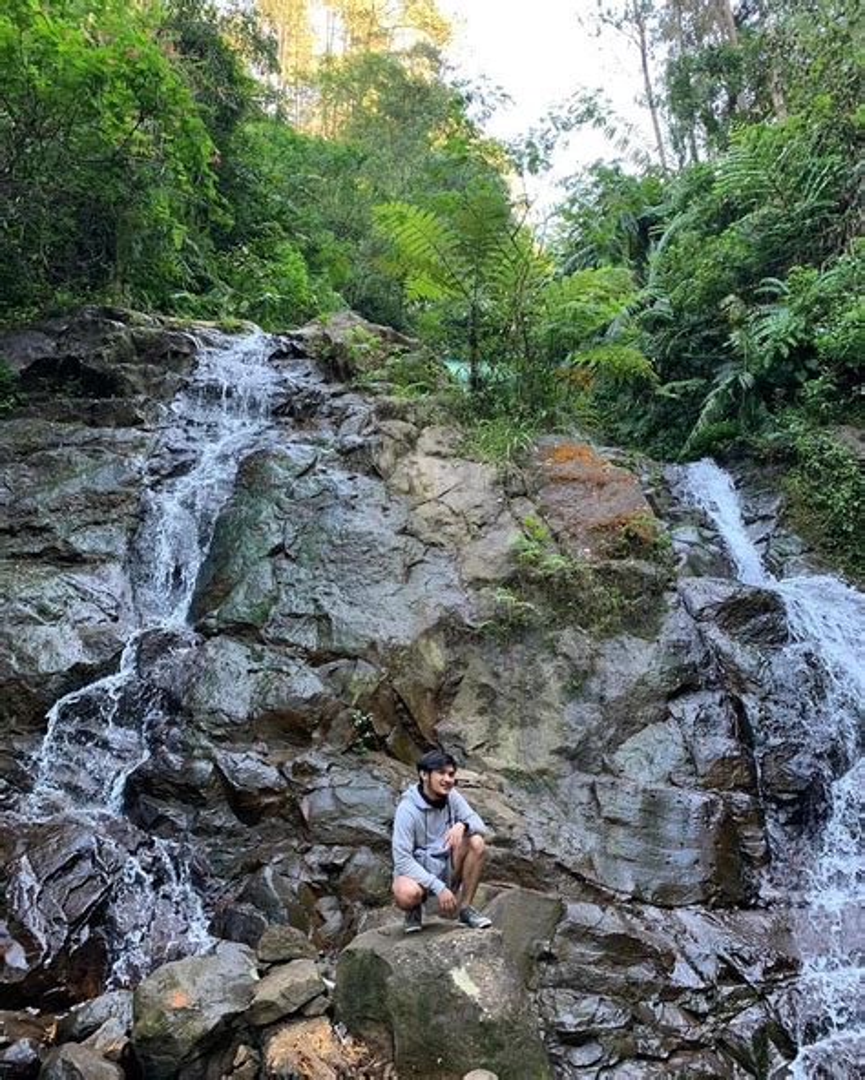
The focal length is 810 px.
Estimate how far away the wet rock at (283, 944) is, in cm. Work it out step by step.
Edge pixels: (256, 955), (315, 947)
True size ~ 35.9 cm
Size in pixels = sqrt((315 - 256)**2 + (955 - 947)**2) = 60 px
Depth = focal length * true size / size in pixels = 810 * 35.9 / 60 = 484.6 cm
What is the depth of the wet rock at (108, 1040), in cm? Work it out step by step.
Edge pixels: (118, 1018), (97, 1052)
True size ~ 21.8 cm
Size in pixels = sqrt((118 - 97)**2 + (1052 - 1018)**2) = 40 px
Depth = focal length * true size / size in pixels = 810 * 21.8 / 40 = 441.4 cm
